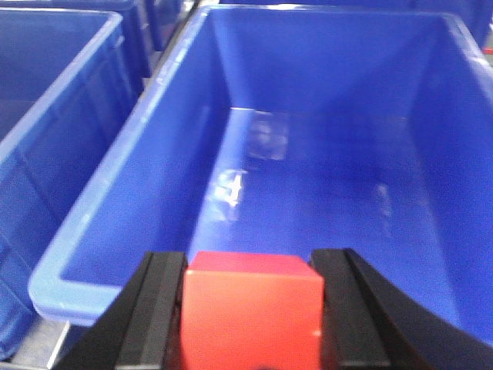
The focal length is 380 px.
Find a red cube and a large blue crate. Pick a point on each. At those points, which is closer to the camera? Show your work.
Red cube: pixel (252, 308), depth ≈ 9.0 cm
Large blue crate: pixel (273, 142), depth ≈ 58.6 cm
Comparison: 9.0 < 58.6
Closer to the camera: red cube
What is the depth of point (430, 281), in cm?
40.3
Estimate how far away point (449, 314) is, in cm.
37.3
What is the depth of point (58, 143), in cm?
38.2
